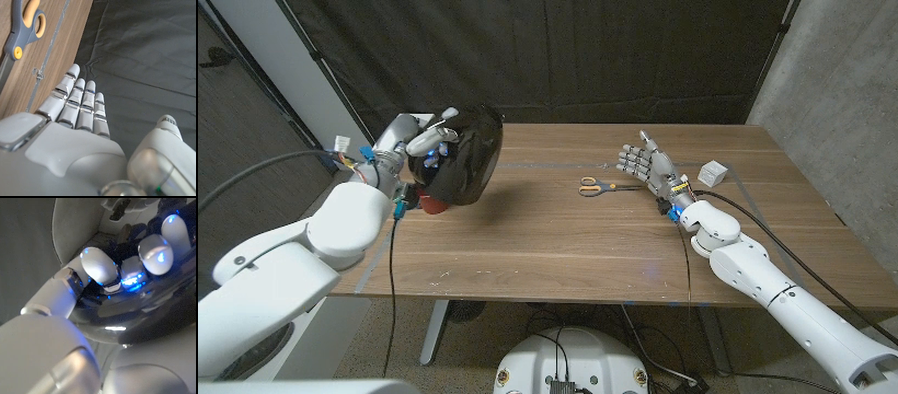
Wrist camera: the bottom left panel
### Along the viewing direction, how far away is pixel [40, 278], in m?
0.814 meters

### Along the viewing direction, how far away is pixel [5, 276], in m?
0.883 meters

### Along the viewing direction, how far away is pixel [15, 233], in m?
0.830 meters

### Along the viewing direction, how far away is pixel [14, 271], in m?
0.861 meters

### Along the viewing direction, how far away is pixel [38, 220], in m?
0.774 meters

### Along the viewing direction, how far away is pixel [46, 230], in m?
0.767 meters

